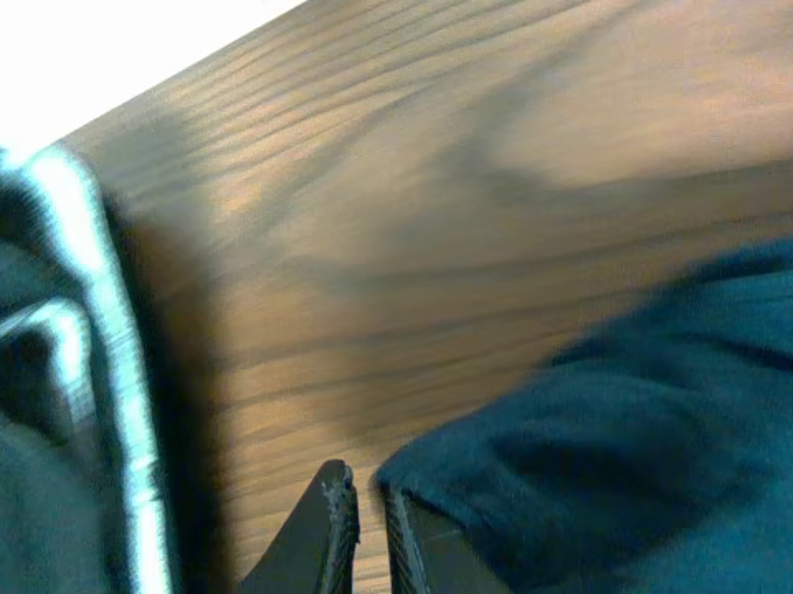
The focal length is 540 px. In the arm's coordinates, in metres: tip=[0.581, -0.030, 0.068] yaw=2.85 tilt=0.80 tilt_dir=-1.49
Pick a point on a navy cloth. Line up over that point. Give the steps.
Navy cloth: pixel (676, 469)
Spot straight below the gripper: (451, 472)
Error right in the picture ~ 0.060 m
Error up in the picture ~ 0.002 m
Picture right, in the arm's axes = (cos(yaw), sin(yaw)) = (cos(2.85), sin(2.85)) = (-0.958, 0.287)
Picture up, in the arm's axes = (-sin(yaw), cos(yaw)) = (-0.287, -0.958)
Move = error right * picture right + error up * picture up = 0.060 * (-0.958, 0.287) + 0.002 * (-0.287, -0.958) = (-0.058, 0.015) m
Target = tip + move = (0.581, -0.030) + (-0.058, 0.015) = (0.523, -0.015) m
Length of the move = sqrt((-0.058)**2 + 0.015**2) = 0.060 m
Lined up before moving (within 0.02 m)? 0.060 >= 0.02, so no
